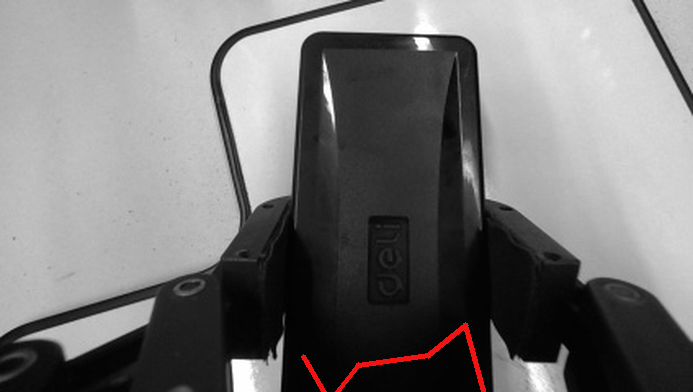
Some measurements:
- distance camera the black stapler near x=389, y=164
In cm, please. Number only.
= 7.8
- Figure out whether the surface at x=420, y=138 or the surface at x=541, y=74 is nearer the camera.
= surface at x=420, y=138
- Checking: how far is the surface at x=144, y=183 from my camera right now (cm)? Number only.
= 12.4
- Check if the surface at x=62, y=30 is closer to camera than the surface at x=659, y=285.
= No.
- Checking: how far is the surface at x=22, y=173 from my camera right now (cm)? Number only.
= 12.5
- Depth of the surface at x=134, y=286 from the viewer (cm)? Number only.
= 11.7
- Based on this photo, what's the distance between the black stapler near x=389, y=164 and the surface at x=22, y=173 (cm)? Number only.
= 13.3
